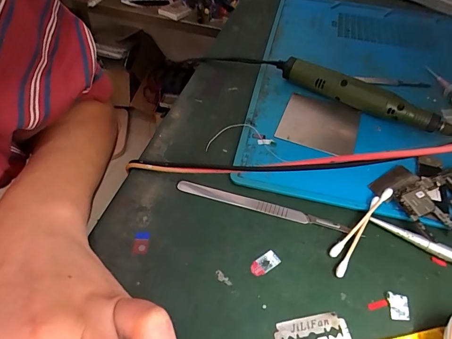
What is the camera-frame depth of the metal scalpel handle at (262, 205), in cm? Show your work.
Edge pixels: (177, 184), (349, 230)
Real span across the line of sight: about 12.9 cm
Apparent span = sqrt((349 - 177)^2 + (230 - 184)^2) = 178 px
Focal length: about 330 px
Depth = focal length * real span / apparent span = 330 * 12.9 / 178 = 23.9 cm
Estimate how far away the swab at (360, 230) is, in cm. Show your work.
Edge pixels: (378, 196), (337, 277)
Real span across the line of sight: about 6.1 cm
Apparent span = sqrt((378 - 337)^2 + (277 - 196)^2) = 91 px
Depth = focal length * real span / apparent span = 330 * 6.1 / 91 = 22.1 cm
